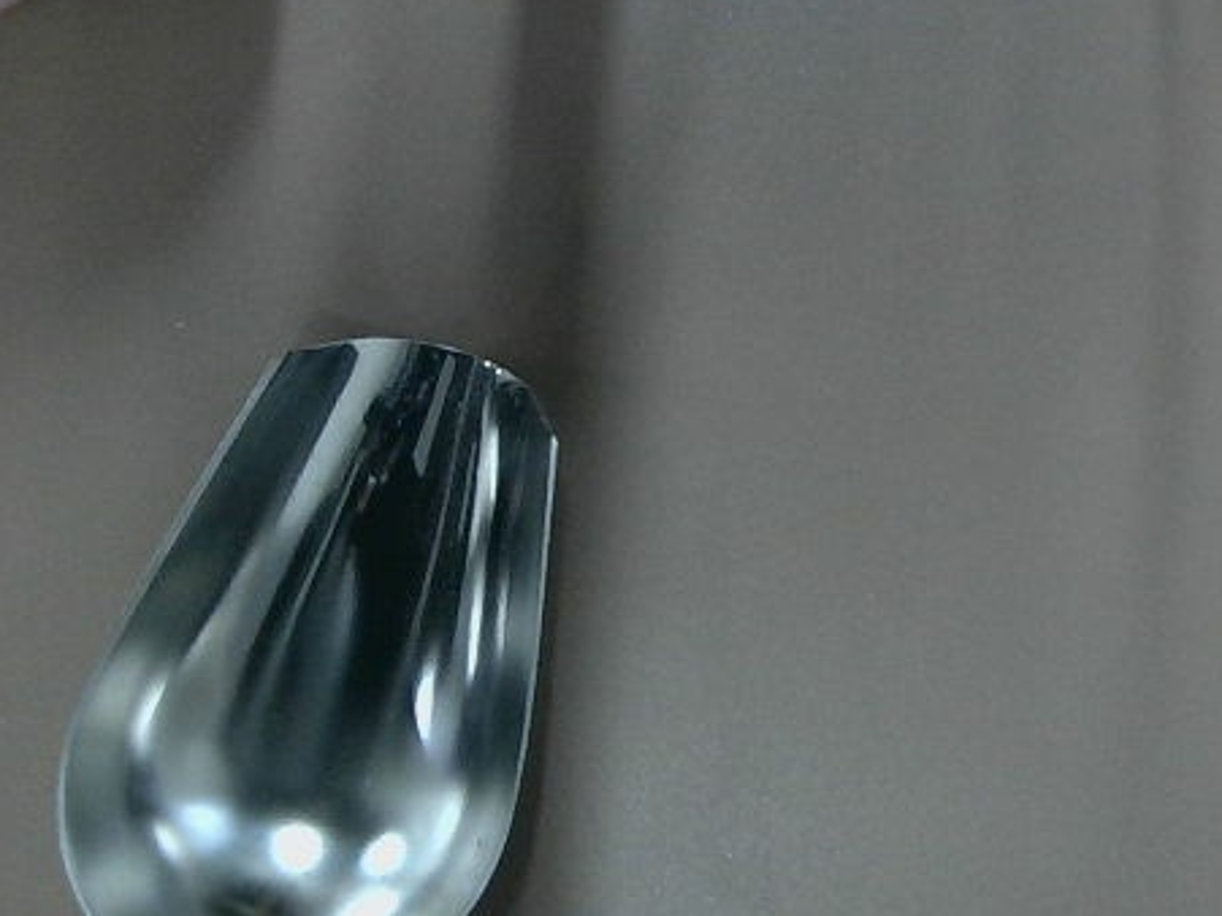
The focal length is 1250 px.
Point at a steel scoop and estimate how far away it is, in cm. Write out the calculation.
Pixel: (310, 711)
Edges: (124, 632), (529, 721)
Size in the image = √((529 − 124)² + (721 − 632)²) = 415 px
True size ≈ 9.3 cm
Depth = focal length × true size / size in the image = 1250 × 9.3 / 415 = 28.0 cm
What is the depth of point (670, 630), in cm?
31.3
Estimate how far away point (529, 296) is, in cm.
31.5
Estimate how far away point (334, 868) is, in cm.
28.5
